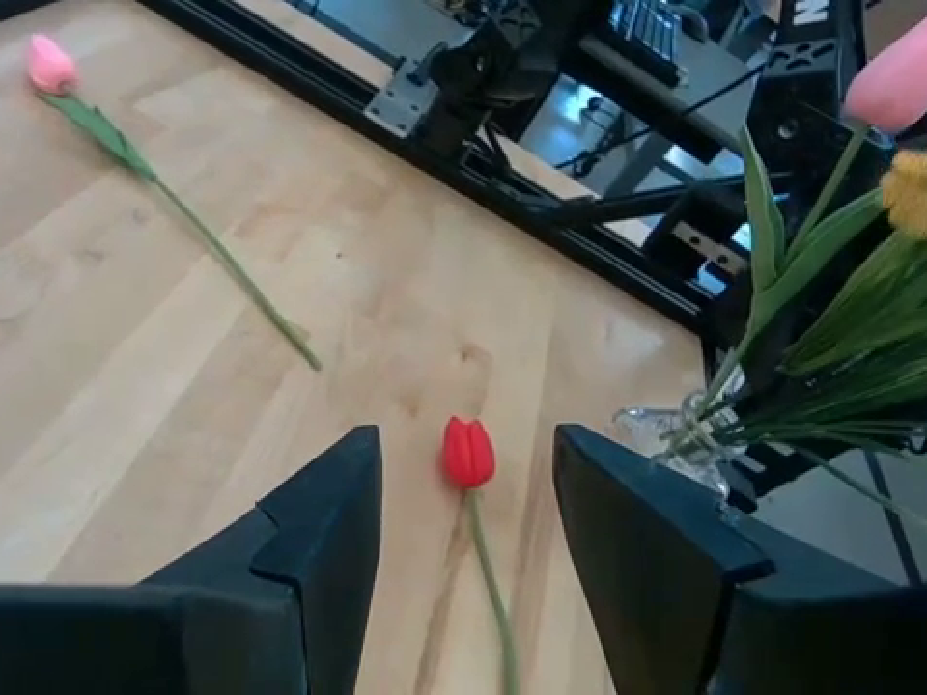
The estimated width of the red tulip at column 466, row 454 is 3.3 centimeters.
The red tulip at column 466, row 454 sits 40.9 centimeters from the camera.
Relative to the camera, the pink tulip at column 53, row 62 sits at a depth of 47.3 centimeters.
